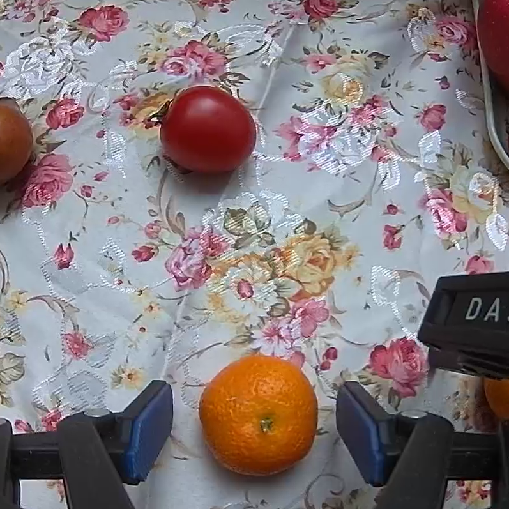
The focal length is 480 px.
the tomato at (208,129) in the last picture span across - 3.6 cm
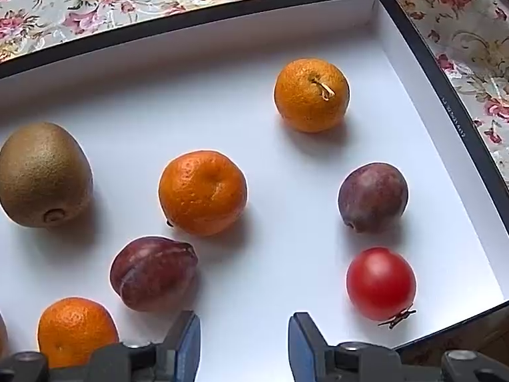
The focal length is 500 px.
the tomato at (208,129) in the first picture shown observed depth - 16.3 cm
